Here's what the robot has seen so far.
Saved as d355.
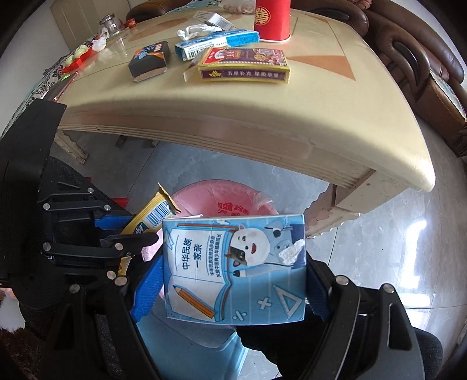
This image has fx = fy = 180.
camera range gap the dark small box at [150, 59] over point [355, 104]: 25 millimeters
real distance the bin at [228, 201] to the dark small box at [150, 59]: 307 millimeters
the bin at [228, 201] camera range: 387 millimeters
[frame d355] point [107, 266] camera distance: 103 millimeters
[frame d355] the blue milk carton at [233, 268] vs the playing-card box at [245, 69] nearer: the blue milk carton
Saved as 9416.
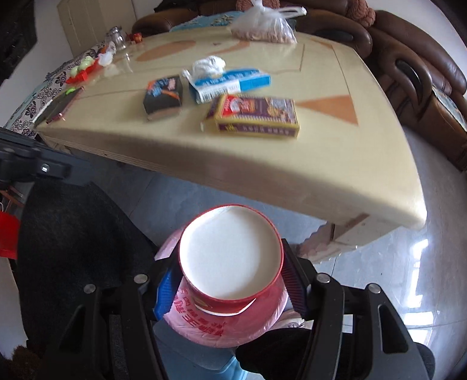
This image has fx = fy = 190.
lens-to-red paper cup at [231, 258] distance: 85 millimeters
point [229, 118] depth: 182 millimeters
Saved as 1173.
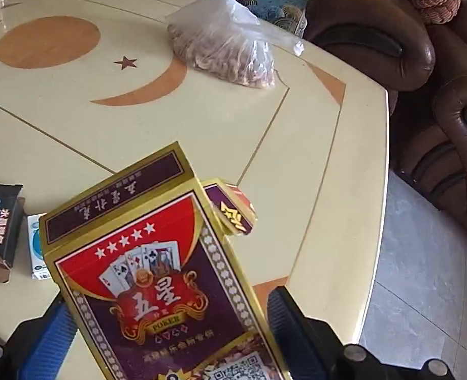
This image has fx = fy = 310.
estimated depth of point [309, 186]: 412 millimeters
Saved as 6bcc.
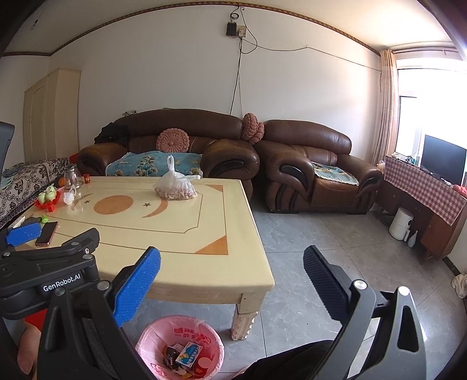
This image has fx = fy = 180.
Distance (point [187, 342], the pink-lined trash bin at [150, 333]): 185 millimeters
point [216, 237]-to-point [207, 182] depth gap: 456 millimeters
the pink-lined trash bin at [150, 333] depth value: 409 millimeters
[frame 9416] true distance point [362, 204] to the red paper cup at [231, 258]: 161 millimeters
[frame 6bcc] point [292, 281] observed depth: 954 millimeters
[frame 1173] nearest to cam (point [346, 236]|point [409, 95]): point [346, 236]
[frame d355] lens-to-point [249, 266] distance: 87 millimeters
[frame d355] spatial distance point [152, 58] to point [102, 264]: 238 millimeters
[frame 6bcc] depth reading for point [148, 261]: 99 millimeters
